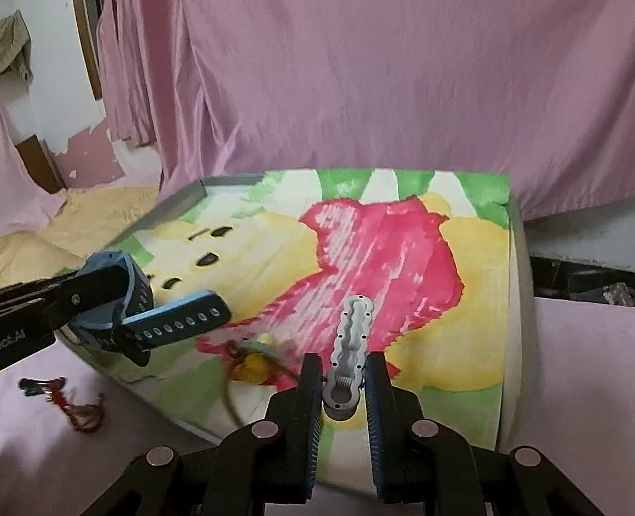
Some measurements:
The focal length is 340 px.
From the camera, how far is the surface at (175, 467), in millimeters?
60 mm.
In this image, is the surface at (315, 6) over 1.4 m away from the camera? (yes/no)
No.
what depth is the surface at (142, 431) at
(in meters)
0.165 m.
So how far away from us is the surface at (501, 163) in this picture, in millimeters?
774 mm.
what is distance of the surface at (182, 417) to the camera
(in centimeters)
17.0 cm.
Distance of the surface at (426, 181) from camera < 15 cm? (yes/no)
No.
